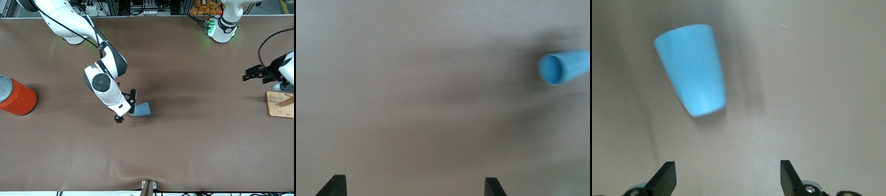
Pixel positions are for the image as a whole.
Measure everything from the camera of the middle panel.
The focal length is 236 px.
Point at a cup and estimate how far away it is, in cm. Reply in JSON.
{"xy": [566, 66], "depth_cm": 54.4}
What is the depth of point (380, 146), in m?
0.558
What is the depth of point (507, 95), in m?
0.610
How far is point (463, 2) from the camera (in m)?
0.518
